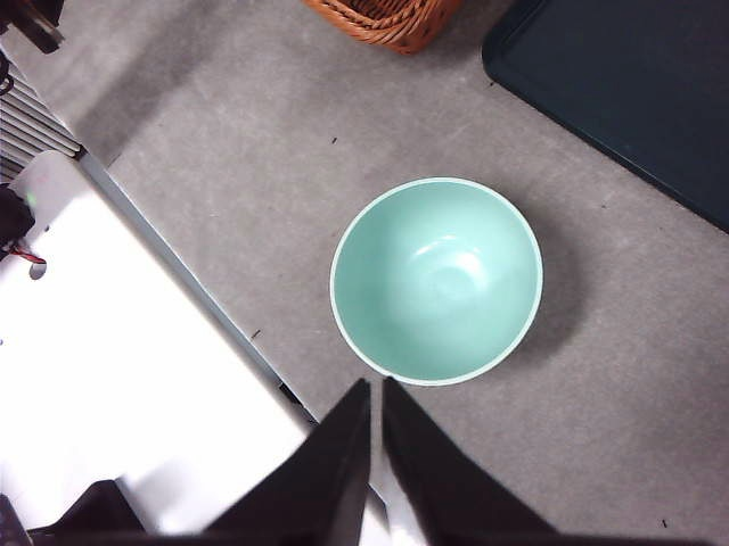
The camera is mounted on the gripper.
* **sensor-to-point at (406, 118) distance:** 0.381 m
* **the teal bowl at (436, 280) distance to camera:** 0.339 m
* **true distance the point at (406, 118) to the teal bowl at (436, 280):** 0.128 m
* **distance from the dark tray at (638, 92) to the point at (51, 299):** 0.474 m
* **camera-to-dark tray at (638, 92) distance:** 0.329 m
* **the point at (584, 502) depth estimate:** 0.284 m
